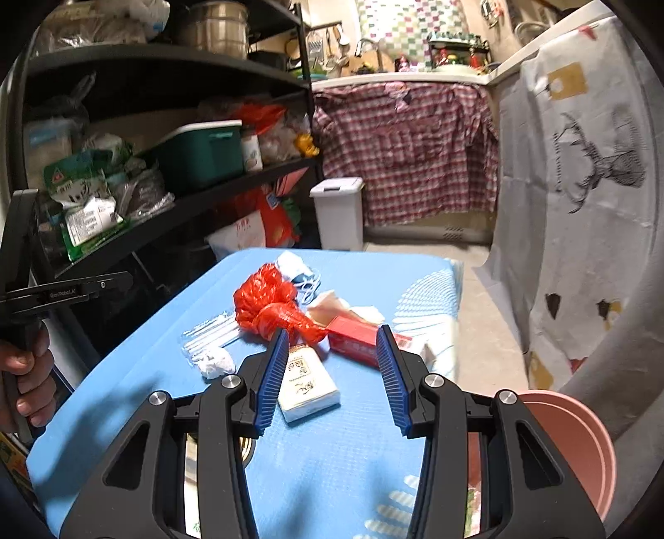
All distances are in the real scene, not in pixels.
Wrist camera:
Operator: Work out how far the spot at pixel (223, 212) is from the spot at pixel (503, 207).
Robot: Approximately 38.9 in.
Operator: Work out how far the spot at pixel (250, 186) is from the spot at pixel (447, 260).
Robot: Approximately 21.4 in.
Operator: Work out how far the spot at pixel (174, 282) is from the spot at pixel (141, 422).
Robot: Approximately 25.5 in.
